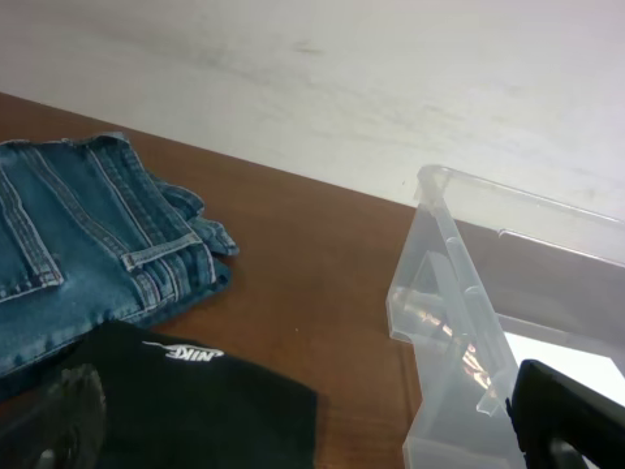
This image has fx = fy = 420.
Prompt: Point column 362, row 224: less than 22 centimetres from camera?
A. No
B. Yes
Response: A

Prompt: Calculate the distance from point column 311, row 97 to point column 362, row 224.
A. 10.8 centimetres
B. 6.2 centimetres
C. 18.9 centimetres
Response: C

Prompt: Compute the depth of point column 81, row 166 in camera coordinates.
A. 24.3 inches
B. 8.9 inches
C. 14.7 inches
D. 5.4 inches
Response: C

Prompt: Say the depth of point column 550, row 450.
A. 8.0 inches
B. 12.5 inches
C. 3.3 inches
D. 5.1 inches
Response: C

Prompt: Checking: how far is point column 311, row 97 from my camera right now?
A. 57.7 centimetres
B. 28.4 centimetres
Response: A

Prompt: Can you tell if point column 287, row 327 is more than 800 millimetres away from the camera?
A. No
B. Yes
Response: A

